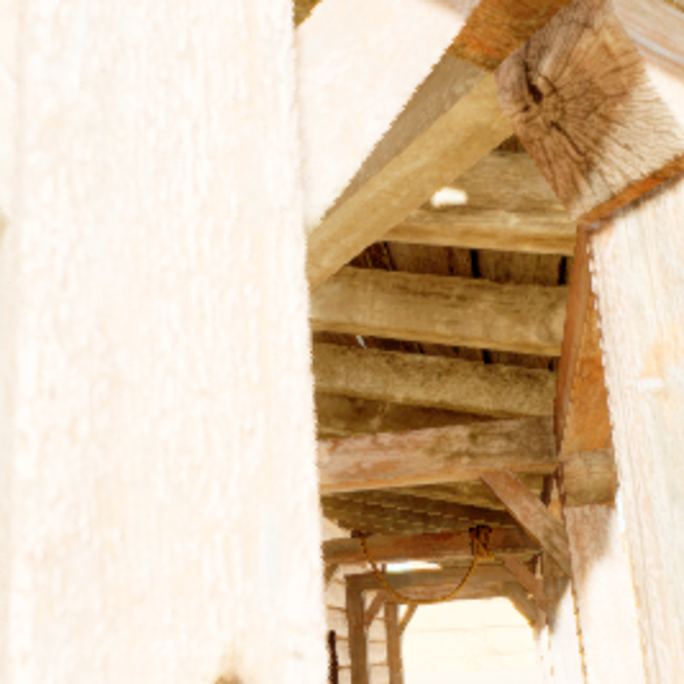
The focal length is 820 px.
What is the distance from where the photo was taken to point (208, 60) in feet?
1.82

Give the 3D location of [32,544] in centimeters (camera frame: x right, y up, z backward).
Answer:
(-15, -10, -38)

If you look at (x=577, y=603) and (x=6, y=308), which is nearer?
(x=6, y=308)

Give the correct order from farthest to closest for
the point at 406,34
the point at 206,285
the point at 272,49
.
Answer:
the point at 406,34
the point at 272,49
the point at 206,285

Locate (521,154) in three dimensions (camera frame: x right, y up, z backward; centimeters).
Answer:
(38, 38, -186)

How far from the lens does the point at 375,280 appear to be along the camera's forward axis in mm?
2548

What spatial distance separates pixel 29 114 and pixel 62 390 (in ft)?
0.52

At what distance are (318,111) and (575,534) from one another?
8.07 feet

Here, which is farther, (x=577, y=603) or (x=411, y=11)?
(x=577, y=603)

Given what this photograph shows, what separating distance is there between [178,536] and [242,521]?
40 mm

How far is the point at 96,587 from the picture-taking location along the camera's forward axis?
391 millimetres

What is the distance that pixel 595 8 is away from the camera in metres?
0.90

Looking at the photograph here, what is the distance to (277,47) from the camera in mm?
593

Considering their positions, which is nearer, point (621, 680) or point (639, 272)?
point (639, 272)

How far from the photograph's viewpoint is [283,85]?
0.58 metres

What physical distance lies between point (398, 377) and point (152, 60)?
269 centimetres

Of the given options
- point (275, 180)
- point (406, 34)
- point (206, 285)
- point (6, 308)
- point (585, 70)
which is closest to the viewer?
point (6, 308)

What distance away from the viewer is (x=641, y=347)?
0.93m

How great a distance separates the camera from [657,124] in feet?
2.97

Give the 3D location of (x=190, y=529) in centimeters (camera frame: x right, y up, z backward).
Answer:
(-8, -10, -43)

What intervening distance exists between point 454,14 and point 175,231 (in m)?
0.42

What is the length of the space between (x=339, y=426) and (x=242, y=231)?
341cm

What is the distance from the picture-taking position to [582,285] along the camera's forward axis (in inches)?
68.3
